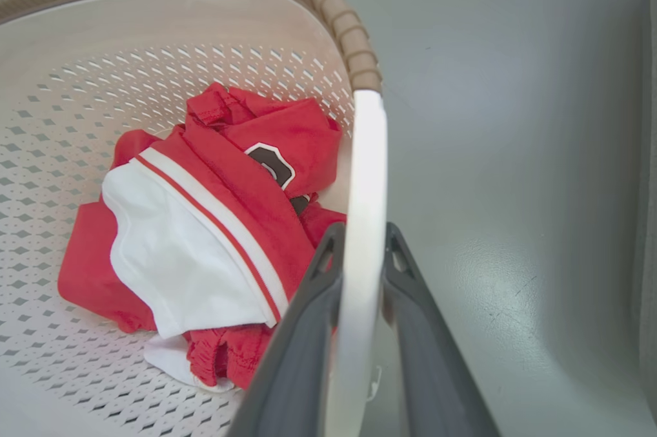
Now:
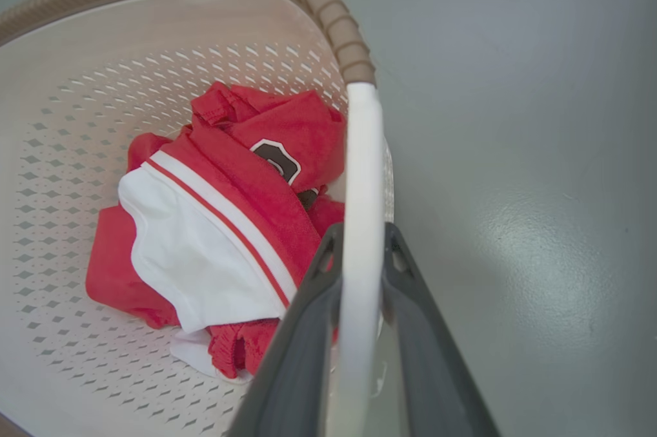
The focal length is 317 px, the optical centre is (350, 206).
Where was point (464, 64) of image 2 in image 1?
[448, 80]
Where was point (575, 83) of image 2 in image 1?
[509, 93]
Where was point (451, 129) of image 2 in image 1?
[440, 117]
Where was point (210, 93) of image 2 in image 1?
moved
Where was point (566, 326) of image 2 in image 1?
[504, 224]
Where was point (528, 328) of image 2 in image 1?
[483, 226]
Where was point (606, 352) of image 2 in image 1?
[526, 237]
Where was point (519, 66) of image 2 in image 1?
[479, 83]
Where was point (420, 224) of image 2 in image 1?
[421, 170]
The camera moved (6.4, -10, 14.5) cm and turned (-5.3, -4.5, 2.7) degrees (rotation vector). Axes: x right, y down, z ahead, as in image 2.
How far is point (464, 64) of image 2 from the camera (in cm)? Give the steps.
In image 1: (448, 80)
Lens distortion: small
Without the rotation = (448, 80) rotated by (5.3, 4.5, -2.7) degrees = (474, 35)
Disparity in y = 35 - 64 = -29 px
Pixels from centre = 35 - 206 = -171 px
Depth = (focal length * move down - pixels from centre * move ahead) / disparity = (317 * (-10) - (-171) * 14.5) / (-29) = (-3170 - (-2479.5)) / (-29) = -690.5 / (-29) = 23.8 cm
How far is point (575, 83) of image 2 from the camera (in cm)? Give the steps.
In image 1: (509, 93)
Lens distortion: small
Without the rotation = (509, 93) rotated by (5.3, 4.5, -2.7) degrees = (542, 44)
Disparity in y = 44 - 83 = -39 px
Pixels from centre = 44 - 206 = -162 px
Depth = (focal length * move down - pixels from centre * move ahead) / disparity = (317 * (-10) - (-162) * 14.5) / (-39) = (-3170 - (-2349)) / (-39) = -821 / (-39) = 21.1 cm
